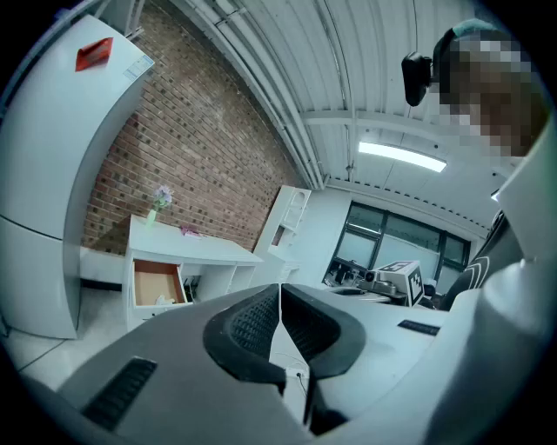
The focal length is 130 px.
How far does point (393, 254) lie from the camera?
262.0 cm

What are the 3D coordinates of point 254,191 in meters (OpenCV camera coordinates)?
(-0.375, -0.449, 1.972)

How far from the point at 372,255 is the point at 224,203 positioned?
3.42 m

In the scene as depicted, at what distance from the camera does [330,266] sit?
307.4cm

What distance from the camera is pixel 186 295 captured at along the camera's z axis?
1.26 metres

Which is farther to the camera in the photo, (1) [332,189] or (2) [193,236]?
(1) [332,189]

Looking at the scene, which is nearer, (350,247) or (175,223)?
(175,223)

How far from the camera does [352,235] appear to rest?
3.16m

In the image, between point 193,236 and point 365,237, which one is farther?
point 365,237

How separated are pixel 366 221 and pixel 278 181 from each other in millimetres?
2574

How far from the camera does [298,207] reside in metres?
2.15

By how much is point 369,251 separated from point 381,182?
1703 millimetres

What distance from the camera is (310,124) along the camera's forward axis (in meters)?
1.80

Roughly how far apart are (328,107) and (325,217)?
7.563 feet

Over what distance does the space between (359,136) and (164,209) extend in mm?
2783

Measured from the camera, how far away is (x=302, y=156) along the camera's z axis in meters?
2.30

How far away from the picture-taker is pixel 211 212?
1471 millimetres

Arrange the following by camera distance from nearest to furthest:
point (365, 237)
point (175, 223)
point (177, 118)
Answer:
point (177, 118) → point (175, 223) → point (365, 237)

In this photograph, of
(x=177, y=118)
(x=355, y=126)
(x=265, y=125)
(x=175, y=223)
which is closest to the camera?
(x=177, y=118)

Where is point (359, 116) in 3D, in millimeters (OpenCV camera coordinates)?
(1048, -1368, 1299)

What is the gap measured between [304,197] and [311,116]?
51.52 inches

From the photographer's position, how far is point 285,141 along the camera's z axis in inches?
84.72

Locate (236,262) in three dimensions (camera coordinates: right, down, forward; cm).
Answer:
(-40.7, 40.3, 119.1)
